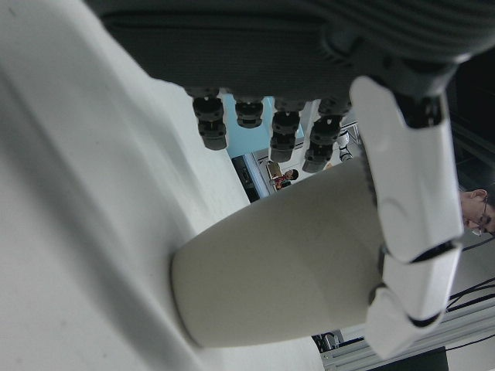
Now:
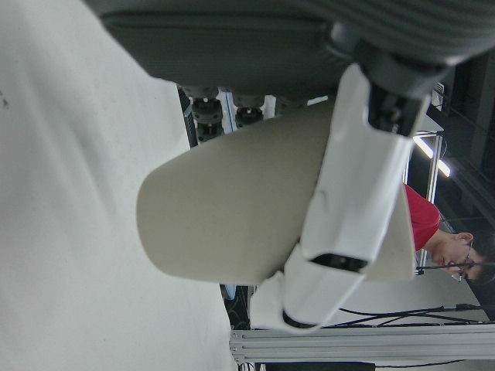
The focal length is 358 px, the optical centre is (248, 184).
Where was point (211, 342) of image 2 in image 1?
out of view
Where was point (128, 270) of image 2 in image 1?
[280, 354]
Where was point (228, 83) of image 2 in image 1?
on the gripper
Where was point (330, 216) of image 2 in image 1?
moved
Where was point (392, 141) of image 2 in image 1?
moved
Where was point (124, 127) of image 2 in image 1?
hidden
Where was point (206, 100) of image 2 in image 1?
on the gripper
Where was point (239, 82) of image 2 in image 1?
on the gripper
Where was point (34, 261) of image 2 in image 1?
out of view
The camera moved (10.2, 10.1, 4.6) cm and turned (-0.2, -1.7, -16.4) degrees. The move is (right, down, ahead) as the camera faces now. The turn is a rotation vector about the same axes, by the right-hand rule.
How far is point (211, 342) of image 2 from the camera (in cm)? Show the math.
In image 1: out of view, so can't triangulate
Depth: about 58.6 cm
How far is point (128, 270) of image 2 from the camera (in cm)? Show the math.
In image 1: (280, 354)
Lens distortion: small
Without the rotation = (280, 354) rotated by (0.2, 1.7, 16.4) degrees = (241, 356)
Disparity in x = 241 - 128 = 113 px
Pixels from centre = 241 - 248 = -7 px
Depth = (focal length * move right - pixels from centre * move ahead) / disparity = (358 * 10.2 - (-7) * 4.6) / 113 = (3651.6 - (-32.2)) / 113 = 3683.8 / 113 = 32.6 cm
